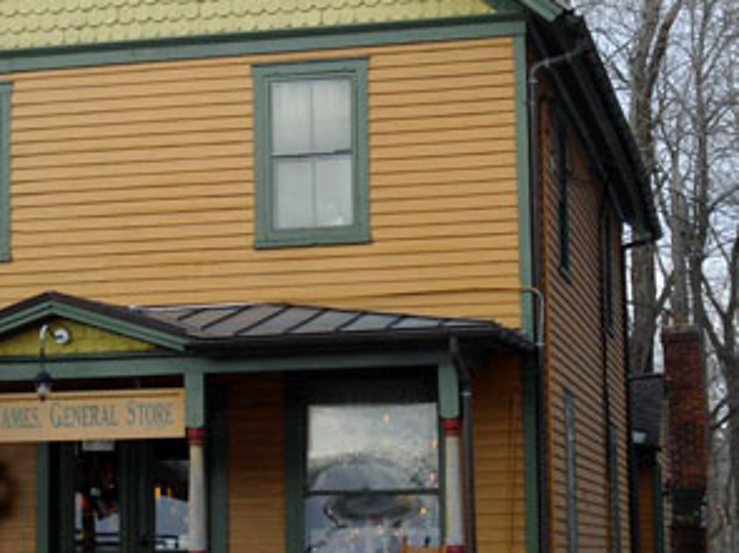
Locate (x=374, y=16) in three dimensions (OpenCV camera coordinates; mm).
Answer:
(43, -2298, 15441)

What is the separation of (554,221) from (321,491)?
347 centimetres

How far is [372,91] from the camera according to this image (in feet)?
50.4

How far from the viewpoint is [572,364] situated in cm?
1700

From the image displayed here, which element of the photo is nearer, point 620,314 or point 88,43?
point 88,43

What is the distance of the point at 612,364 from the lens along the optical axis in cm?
2122

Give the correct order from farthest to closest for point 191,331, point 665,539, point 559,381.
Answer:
point 665,539
point 559,381
point 191,331

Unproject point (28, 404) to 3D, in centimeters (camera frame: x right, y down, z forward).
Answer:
(-271, 102, 1384)

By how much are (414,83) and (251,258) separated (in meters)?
2.09

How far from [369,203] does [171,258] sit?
6.07 feet

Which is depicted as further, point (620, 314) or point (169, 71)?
point (620, 314)

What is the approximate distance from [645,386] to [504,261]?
36.7 feet

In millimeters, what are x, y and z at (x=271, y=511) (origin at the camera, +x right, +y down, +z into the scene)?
(-840, 2022, 15037)

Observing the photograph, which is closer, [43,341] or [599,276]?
[43,341]

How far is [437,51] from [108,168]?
3.14m

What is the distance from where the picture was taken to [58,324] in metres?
13.9

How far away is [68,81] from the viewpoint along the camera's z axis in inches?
628

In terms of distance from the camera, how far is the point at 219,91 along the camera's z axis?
1568 cm

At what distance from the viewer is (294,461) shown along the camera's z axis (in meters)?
15.1

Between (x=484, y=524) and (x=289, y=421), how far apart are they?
1882mm

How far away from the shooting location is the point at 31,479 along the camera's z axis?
15.5 m

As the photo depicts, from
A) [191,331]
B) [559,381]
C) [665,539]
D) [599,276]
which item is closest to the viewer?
[191,331]

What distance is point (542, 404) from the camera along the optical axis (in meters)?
14.9
